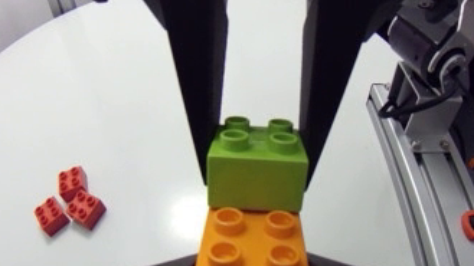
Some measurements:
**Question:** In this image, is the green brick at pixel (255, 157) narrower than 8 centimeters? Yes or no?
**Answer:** yes

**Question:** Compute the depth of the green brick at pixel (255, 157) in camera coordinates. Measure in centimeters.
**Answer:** 9.9 centimeters

